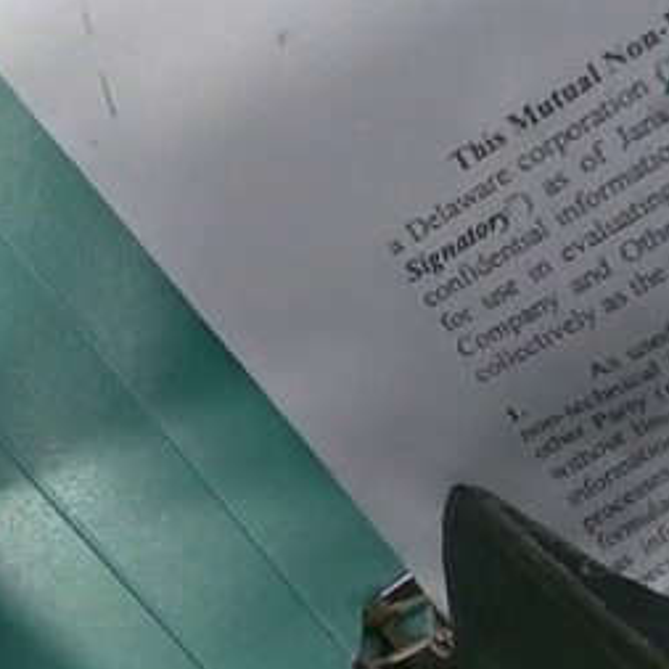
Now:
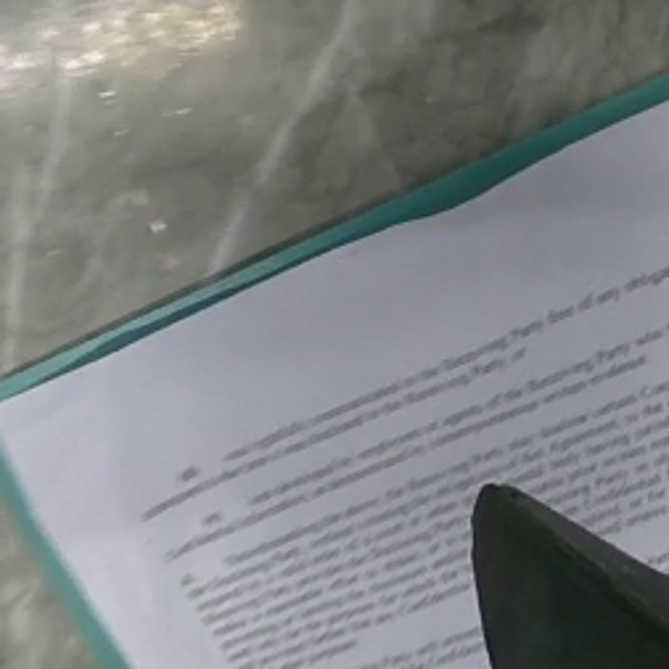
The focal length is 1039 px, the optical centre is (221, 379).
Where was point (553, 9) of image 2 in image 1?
out of view
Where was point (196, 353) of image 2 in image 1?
out of view
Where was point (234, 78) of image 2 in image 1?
out of view
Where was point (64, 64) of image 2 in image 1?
out of view
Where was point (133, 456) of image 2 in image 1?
out of view
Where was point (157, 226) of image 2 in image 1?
out of view
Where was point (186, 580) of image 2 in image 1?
out of view
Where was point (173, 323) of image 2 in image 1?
out of view
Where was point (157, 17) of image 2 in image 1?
out of view
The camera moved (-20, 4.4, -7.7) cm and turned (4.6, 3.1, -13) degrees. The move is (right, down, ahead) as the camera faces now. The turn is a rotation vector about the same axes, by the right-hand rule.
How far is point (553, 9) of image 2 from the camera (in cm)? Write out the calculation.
In image 1: out of view, so can't triangulate
Depth by eye ≈ 21.6 cm
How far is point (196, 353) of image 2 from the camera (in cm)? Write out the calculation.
In image 1: out of view, so can't triangulate
Depth by eye ≈ 24.5 cm
